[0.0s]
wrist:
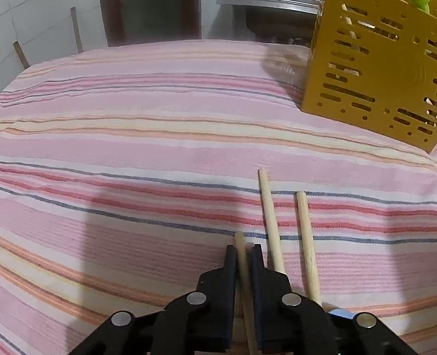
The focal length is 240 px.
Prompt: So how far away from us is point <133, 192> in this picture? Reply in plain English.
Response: Measured from the camera, point <133, 192> is 5.9 inches away.

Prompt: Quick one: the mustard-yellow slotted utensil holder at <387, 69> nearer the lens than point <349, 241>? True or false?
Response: false

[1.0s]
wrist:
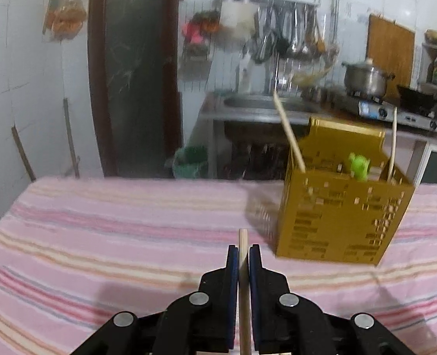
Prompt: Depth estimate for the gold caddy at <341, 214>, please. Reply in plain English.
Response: The depth of the gold caddy at <341, 214> is 9.6 inches.

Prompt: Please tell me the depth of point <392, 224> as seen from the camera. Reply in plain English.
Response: The range from the camera to point <392, 224> is 9.2 inches.

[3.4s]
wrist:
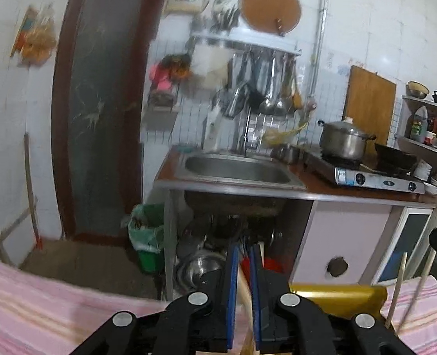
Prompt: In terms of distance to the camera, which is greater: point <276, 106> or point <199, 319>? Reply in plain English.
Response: Between point <199, 319> and point <276, 106>, the one that lies farther from the camera is point <276, 106>.

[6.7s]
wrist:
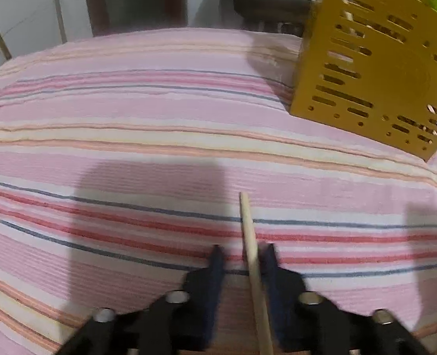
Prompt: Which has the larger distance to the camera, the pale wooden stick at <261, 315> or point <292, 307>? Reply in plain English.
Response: Ranking the pale wooden stick at <261, 315> and point <292, 307> by depth, the farther comes out as the pale wooden stick at <261, 315>.

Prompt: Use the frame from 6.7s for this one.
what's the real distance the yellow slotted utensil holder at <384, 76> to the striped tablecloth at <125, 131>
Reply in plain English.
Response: Measured point to point, the yellow slotted utensil holder at <384, 76> and the striped tablecloth at <125, 131> are 7.6 inches apart.

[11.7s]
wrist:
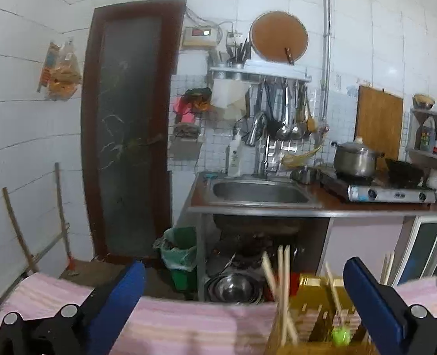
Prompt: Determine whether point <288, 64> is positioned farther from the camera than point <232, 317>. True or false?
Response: true

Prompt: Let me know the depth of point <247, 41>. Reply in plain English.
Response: Point <247, 41> appears at a camera distance of 51.3 inches.

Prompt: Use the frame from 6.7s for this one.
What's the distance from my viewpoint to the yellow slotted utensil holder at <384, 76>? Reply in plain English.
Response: The yellow slotted utensil holder at <384, 76> lies at roughly 5.2 inches from the camera.

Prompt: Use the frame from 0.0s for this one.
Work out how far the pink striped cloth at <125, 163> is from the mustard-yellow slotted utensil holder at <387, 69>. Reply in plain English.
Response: The mustard-yellow slotted utensil holder at <387, 69> lies at a distance from the pink striped cloth at <125, 163> of about 8.6 inches.

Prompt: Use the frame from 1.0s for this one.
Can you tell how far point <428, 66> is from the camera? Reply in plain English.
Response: The distance from the camera to point <428, 66> is 46.9 inches.

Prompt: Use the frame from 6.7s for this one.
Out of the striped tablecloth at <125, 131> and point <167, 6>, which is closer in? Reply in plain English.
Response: In the depth comparison of the striped tablecloth at <125, 131> and point <167, 6>, the closer one is the striped tablecloth at <125, 131>.

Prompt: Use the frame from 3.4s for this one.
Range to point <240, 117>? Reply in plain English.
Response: The estimated depth of point <240, 117> from the camera is 49.3 inches.

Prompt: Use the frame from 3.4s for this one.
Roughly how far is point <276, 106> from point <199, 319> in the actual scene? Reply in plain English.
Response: The vector from point <276, 106> to point <199, 319> has a length of 50.9 inches.

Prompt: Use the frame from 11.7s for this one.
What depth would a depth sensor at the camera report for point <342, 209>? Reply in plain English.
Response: From the lens, point <342, 209> is about 38.7 inches away.

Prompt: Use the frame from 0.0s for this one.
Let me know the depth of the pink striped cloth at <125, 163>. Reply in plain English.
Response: The scene depth at the pink striped cloth at <125, 163> is 6.6 inches.

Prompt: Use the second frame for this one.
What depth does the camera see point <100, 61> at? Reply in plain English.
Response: The distance from the camera to point <100, 61> is 53.7 inches.

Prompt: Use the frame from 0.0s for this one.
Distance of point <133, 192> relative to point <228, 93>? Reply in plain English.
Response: Taking depth into account, point <228, 93> and point <133, 192> are 5.1 inches apart.

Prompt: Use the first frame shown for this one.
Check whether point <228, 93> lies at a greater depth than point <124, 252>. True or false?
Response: true

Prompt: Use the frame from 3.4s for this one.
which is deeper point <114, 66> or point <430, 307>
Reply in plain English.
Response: Between point <114, 66> and point <430, 307>, the greater distance from the camera belongs to point <114, 66>.

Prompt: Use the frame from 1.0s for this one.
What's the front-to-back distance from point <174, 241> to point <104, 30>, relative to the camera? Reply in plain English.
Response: How much farther point <104, 30> is than point <174, 241> from the camera: 37.1 inches.

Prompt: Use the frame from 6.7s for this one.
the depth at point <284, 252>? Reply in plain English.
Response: Looking through the camera, point <284, 252> is about 4.7 inches away.

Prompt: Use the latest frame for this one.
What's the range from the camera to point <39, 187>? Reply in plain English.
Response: Relative to the camera, point <39, 187> sits at a depth of 50.9 inches.

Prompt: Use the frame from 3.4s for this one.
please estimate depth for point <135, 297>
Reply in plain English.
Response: The photo places point <135, 297> at a depth of 45.4 inches.

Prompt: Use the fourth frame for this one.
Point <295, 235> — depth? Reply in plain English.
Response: The range from the camera to point <295, 235> is 4.9 inches.

